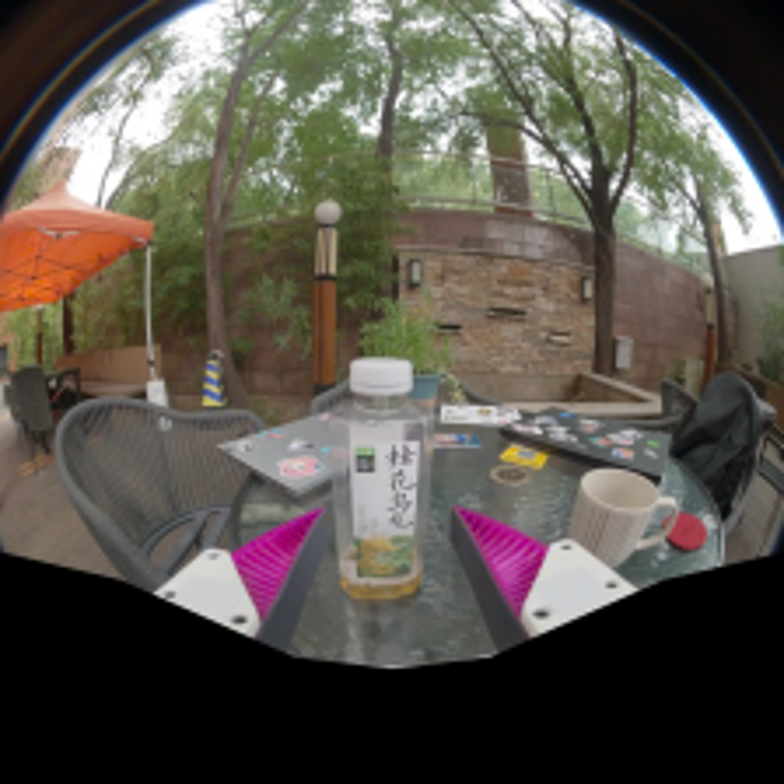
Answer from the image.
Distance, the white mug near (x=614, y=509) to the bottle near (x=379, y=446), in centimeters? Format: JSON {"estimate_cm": 20.1}
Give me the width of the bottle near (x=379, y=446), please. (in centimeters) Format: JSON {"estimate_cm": 6.4}
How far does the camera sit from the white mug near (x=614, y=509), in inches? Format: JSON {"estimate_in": 7.4}
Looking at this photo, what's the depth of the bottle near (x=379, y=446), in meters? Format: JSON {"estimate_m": 0.188}
